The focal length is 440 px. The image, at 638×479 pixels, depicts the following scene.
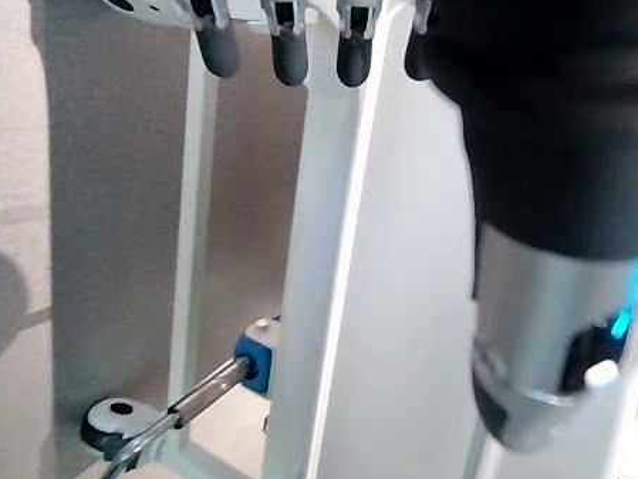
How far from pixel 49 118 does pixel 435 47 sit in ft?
2.109

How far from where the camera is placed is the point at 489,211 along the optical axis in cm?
7.0

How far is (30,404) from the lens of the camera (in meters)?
0.649

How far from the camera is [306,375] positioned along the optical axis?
372 millimetres

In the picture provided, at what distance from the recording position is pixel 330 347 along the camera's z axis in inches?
12.68

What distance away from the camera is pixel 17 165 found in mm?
566

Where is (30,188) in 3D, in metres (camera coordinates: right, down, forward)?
(-0.366, -0.066, 0.584)

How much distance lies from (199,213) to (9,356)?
1.008 feet

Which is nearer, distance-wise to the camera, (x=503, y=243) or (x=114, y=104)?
(x=503, y=243)

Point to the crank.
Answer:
[178, 408]

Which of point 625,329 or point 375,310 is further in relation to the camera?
point 375,310

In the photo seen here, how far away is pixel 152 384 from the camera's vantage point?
0.828m

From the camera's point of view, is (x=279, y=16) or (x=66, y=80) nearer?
(x=279, y=16)

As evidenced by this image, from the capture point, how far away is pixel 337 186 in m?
0.311

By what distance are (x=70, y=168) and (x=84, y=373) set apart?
0.316 m

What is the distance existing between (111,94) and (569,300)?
69.8 cm

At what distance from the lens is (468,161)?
0.233 ft

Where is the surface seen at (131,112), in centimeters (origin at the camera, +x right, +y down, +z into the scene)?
(-27.9, -18.9, 67.4)
